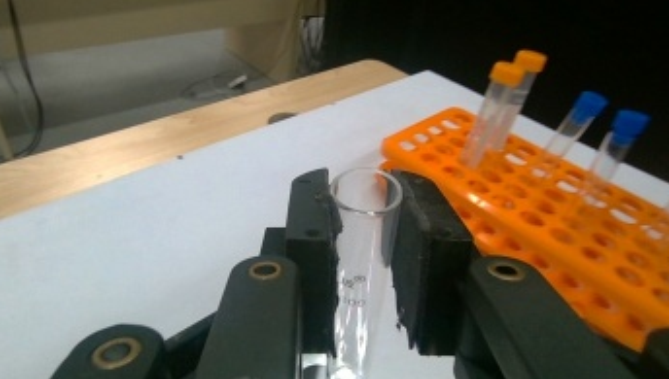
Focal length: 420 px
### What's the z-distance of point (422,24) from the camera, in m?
Roughly 1.299 m.

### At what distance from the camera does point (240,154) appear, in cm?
Roughly 40.5 cm.

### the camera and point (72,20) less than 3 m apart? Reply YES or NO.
YES.

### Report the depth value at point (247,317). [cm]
Roughly 6.1 cm.

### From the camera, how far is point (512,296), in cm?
Roughly 6.7 cm.

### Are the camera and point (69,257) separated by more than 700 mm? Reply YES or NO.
NO.

